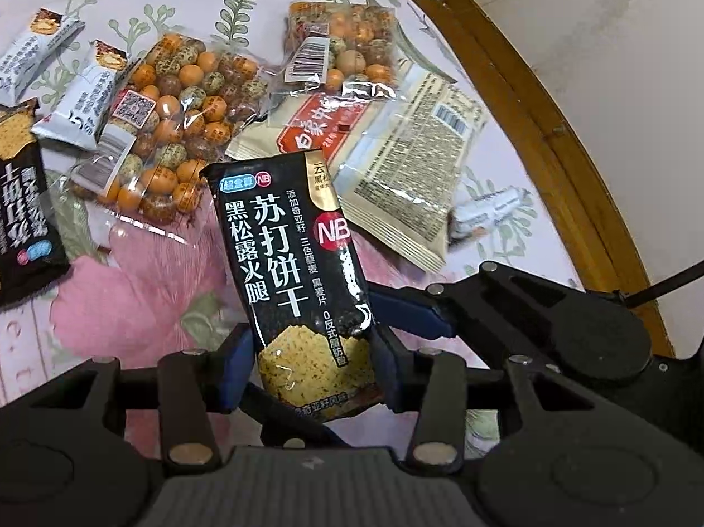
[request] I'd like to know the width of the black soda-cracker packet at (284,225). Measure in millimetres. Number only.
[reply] 49
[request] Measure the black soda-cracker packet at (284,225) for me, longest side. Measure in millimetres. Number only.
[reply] 110
